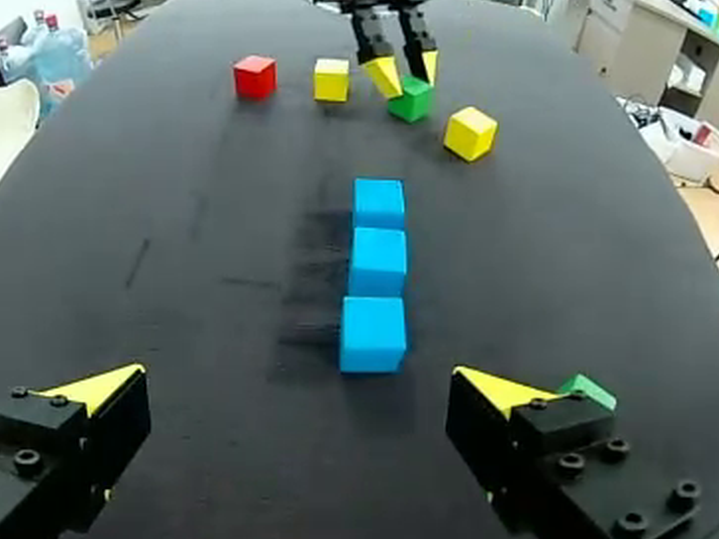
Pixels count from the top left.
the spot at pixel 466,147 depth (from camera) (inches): 13.0
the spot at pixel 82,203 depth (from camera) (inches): 10.6
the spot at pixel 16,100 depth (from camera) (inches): 34.7
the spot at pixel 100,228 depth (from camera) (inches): 10.2
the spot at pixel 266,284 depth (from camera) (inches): 9.8
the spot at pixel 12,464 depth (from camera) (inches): 1.9
